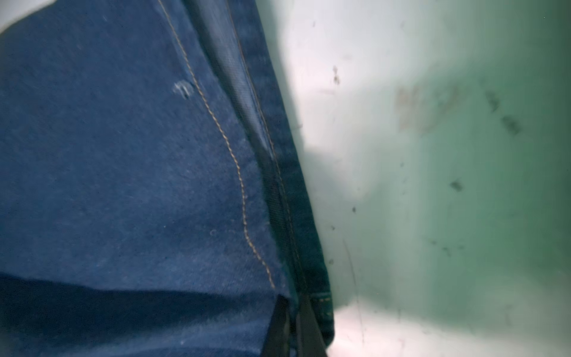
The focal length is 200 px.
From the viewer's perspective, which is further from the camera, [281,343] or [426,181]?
[426,181]

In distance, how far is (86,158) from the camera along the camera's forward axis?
12.3 centimetres

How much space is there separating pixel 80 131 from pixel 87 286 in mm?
89

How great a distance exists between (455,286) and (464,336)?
2.2 centimetres

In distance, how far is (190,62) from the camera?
0.350 feet

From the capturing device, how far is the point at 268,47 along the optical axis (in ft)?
0.378

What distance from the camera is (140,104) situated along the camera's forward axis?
4.48 inches

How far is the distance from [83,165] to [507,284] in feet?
0.763

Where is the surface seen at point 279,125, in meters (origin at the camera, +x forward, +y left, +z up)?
(0.110, 0.006, 0.031)

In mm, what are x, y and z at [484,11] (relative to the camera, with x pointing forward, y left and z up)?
(92, -89, 75)

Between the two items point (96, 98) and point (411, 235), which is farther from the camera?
point (96, 98)

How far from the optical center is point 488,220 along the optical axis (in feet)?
0.299

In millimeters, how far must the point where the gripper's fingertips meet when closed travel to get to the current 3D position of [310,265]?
22

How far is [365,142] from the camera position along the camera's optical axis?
0.105 meters

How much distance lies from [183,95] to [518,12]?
16.2 cm

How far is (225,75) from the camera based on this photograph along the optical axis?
10.7 cm

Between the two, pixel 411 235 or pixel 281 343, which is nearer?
pixel 281 343

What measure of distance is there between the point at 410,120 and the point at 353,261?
0.073 metres

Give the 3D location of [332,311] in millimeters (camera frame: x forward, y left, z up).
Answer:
(108, -23, -64)

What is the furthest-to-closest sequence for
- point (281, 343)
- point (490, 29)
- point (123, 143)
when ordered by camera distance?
point (123, 143)
point (490, 29)
point (281, 343)

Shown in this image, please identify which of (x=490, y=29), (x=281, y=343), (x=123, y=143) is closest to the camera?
(x=281, y=343)

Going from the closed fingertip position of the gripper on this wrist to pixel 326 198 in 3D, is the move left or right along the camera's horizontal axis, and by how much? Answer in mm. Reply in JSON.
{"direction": "right", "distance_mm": 21}

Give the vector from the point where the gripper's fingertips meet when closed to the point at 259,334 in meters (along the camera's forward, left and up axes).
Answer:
(0.019, 0.016, -0.029)

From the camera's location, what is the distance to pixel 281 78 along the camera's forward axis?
11.4 centimetres

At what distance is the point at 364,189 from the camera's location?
0.105 metres

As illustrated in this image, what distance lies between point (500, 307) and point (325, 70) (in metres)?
0.134

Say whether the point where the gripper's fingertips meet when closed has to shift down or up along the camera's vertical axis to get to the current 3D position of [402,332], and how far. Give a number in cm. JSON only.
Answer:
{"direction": "down", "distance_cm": 1.8}
